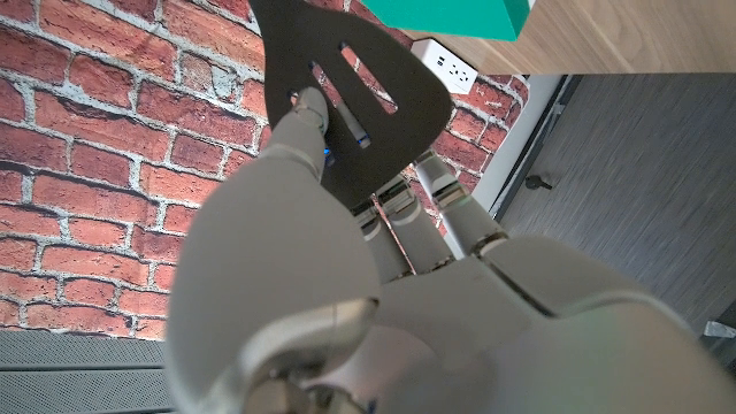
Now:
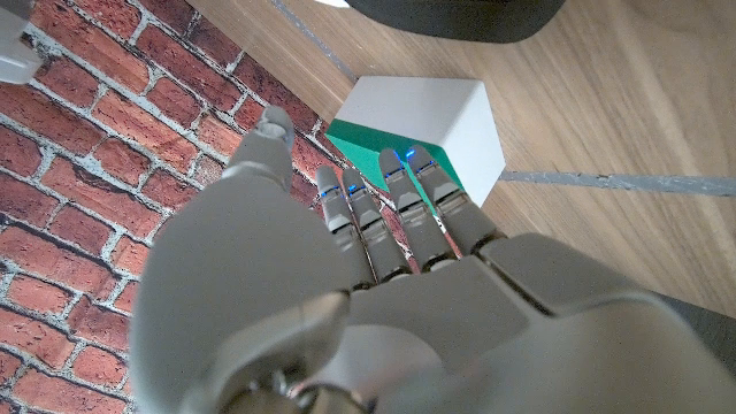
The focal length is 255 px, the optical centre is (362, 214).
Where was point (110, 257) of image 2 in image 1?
[140, 186]
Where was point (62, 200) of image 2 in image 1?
[68, 139]
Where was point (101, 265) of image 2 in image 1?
[136, 195]
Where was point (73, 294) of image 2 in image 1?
[125, 226]
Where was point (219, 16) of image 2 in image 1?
out of view
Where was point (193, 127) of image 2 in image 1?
[158, 17]
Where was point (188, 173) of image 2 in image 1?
[175, 79]
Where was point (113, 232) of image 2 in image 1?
[131, 162]
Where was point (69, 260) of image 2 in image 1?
[106, 197]
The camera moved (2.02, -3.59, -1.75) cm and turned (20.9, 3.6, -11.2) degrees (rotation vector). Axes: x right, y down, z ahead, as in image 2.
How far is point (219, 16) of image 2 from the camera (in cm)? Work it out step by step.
Same point in image 1: out of view, so can't triangulate
Depth by eye ≈ 44.7 cm
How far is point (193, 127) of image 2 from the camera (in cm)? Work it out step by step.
Same point in image 1: (158, 17)
Lens distortion: small, but non-square pixels can throw off triangulation
Depth by eye ≈ 52.1 cm
